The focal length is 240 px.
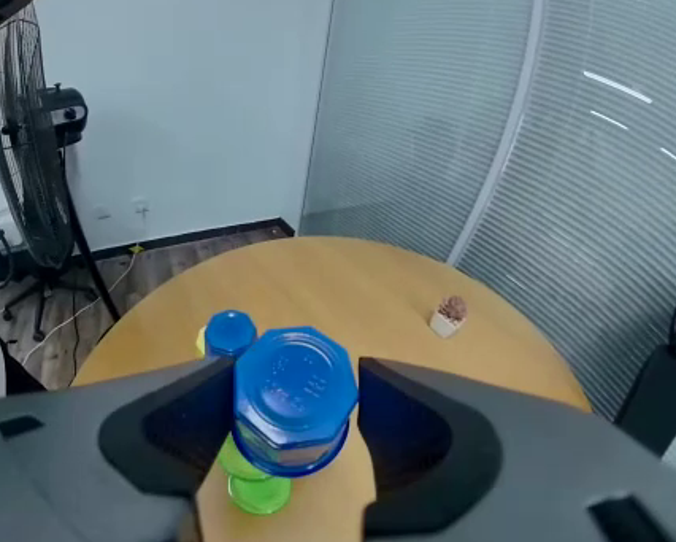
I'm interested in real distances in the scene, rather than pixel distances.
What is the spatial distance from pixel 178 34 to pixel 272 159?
3.355 feet

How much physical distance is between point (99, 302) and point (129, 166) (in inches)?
34.27

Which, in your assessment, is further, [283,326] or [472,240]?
[472,240]

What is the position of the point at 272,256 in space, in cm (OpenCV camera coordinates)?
(-15.7, -3.3, 55.7)

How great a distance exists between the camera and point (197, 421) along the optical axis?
74 millimetres

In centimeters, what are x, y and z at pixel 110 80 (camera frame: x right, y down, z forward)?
(-118.2, -100.0, 66.8)

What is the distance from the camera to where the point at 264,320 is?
41.7 centimetres

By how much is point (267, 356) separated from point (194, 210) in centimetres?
176.4

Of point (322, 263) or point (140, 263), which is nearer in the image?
point (322, 263)

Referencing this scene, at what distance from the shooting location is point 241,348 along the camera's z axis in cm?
20.1

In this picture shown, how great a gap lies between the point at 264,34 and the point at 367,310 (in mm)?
1632

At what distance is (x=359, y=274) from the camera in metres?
0.588

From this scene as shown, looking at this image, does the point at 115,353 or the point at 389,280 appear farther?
the point at 389,280

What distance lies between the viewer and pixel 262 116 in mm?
1326

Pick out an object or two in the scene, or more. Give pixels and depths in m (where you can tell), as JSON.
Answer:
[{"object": "round wooden table", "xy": [418, 278], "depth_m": 0.634}, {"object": "blue cup", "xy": [295, 388], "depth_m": 0.098}, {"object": "green cup", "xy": [254, 482]}, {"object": "yellow cup", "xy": [200, 340]}]

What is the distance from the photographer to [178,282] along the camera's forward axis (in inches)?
16.52

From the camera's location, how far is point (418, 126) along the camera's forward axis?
35.92 inches

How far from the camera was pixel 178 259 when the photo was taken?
145.6cm
